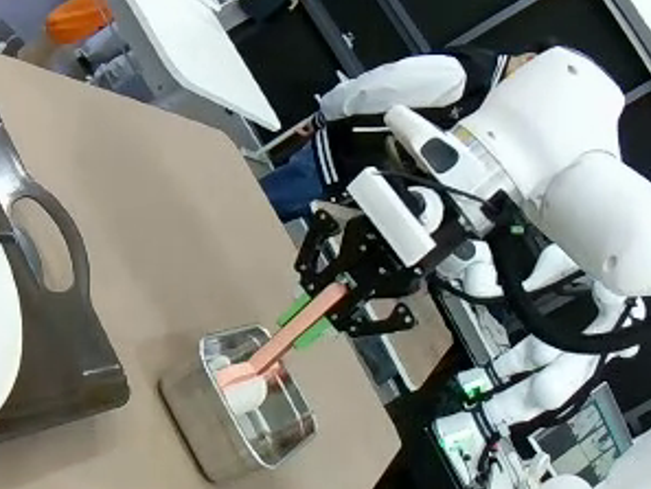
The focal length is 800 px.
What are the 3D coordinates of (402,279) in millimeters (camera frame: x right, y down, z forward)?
(63, 28, 654)

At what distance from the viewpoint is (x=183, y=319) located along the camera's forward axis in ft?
2.513

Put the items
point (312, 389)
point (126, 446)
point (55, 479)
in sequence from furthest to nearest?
point (312, 389), point (126, 446), point (55, 479)

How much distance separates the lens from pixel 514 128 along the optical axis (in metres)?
0.640

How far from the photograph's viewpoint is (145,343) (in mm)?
673

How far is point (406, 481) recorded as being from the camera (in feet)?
6.755

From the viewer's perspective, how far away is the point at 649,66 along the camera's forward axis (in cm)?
398.9

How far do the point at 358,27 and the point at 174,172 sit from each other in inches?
146.28

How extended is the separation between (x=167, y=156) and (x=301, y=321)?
391 mm

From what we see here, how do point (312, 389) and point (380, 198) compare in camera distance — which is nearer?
point (380, 198)

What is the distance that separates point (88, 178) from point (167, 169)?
208mm

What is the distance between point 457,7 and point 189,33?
3097 mm

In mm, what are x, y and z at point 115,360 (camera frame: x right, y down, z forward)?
(-153, 84, 563)

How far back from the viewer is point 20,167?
1.916 feet

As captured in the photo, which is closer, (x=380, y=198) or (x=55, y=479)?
(x=55, y=479)

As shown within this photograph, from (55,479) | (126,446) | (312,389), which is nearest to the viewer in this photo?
(55,479)

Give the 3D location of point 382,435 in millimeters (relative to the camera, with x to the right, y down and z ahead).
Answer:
(88, 280, 1159)

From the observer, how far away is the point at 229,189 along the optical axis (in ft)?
3.755

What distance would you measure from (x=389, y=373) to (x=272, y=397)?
1.392m

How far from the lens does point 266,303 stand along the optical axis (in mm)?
1018

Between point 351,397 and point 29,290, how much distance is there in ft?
2.136

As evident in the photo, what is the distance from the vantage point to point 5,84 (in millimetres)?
693
